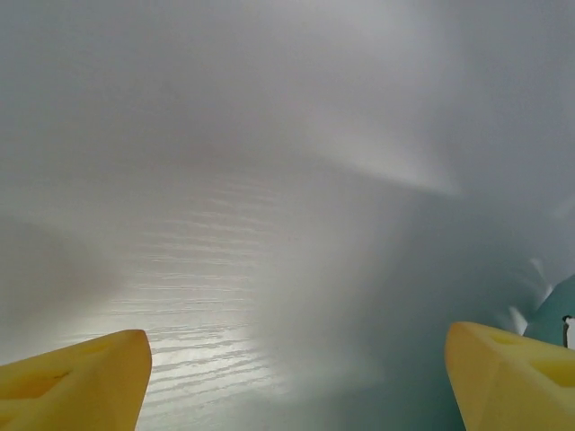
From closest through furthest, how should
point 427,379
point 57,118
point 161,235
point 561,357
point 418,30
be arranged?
point 561,357 → point 57,118 → point 161,235 → point 418,30 → point 427,379

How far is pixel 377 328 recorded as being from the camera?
192mm

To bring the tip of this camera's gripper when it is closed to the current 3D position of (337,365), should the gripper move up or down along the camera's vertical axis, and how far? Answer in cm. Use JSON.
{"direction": "down", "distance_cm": 4.2}

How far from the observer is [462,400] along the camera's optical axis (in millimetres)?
86

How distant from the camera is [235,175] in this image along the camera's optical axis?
133 mm

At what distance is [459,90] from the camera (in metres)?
0.20

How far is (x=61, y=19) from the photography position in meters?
0.10

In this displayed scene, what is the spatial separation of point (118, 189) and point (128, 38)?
0.05 m

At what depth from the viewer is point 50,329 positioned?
107 mm

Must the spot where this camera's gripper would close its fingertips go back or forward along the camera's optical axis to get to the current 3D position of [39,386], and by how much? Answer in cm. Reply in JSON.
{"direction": "back", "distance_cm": 2.0}

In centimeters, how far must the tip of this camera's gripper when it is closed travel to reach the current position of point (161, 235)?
5.9

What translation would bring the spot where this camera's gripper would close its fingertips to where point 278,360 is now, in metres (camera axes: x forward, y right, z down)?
(0.064, -0.005, 0.030)

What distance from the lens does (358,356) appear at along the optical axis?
0.19m

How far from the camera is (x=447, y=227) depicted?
0.21 metres

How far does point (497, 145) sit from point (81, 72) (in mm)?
238

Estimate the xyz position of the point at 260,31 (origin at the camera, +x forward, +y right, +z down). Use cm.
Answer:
(12.9, -0.9, -6.8)

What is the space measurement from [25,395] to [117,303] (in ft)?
0.15

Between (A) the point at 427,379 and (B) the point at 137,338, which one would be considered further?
(A) the point at 427,379

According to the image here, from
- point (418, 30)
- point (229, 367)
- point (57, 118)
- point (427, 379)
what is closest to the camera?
point (57, 118)

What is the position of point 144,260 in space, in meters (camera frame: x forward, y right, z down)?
(0.119, -0.047, 0.015)

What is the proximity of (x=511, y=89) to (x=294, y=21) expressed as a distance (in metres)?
0.17

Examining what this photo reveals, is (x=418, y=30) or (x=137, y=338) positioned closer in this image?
(x=137, y=338)

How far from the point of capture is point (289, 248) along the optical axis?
0.497 ft

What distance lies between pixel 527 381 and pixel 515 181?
0.23 metres

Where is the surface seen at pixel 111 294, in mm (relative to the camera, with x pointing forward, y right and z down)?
(115, -57, 26)

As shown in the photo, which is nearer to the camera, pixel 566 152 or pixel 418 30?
pixel 418 30

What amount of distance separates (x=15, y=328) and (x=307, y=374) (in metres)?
0.12
